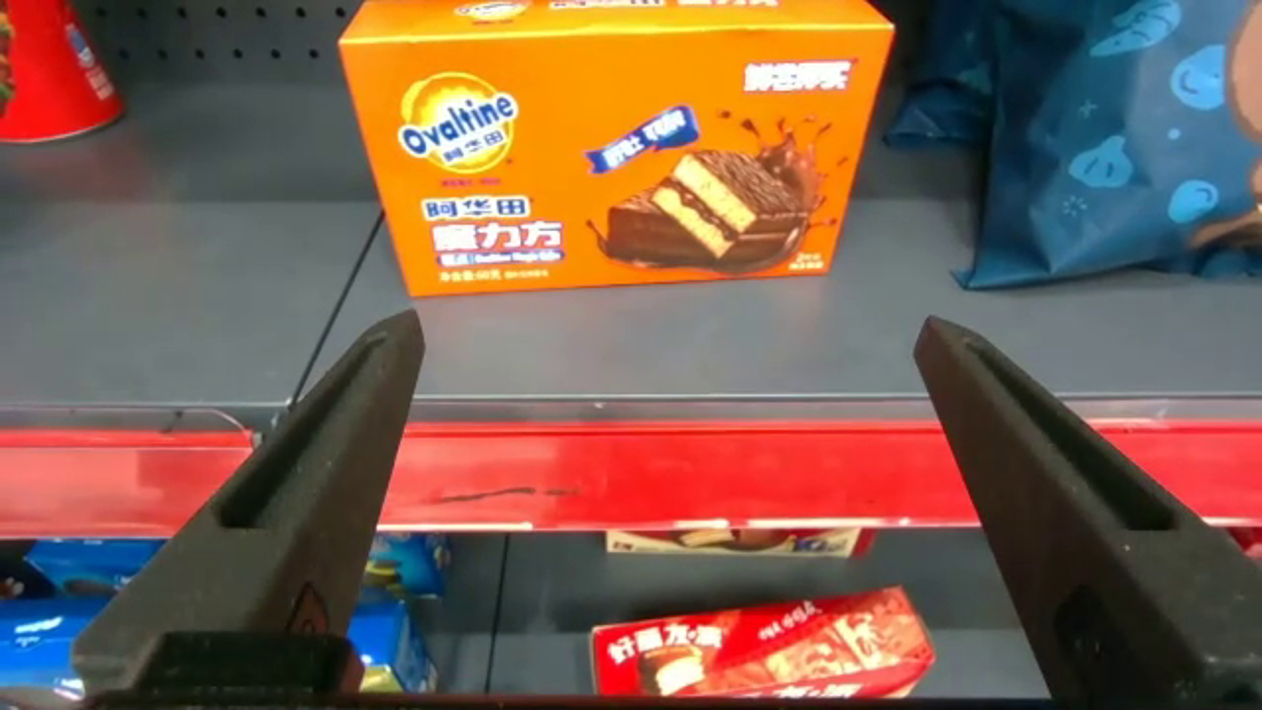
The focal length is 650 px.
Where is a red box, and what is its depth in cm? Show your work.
Location: (839, 647)
Edges: (595, 681), (927, 637)
Apparent span = √((927 - 595)² + (681 - 637)²) = 335 px
Real span ≈ 25.8 cm
Depth = focal length · real span / apparent span = 650 · 25.8 / 335 = 50.1 cm
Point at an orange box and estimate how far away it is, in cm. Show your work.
Location: (616, 139)
Edges: (367, 147), (860, 147)
Apparent span = 860 - 367 = 493 px
Real span ≈ 18.6 cm
Depth = focal length · real span / apparent span = 650 · 18.6 / 493 = 24.5 cm
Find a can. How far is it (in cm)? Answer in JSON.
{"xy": [60, 95], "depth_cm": 35.8}
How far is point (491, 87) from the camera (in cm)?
21.3
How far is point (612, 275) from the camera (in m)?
0.277
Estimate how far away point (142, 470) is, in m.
0.221
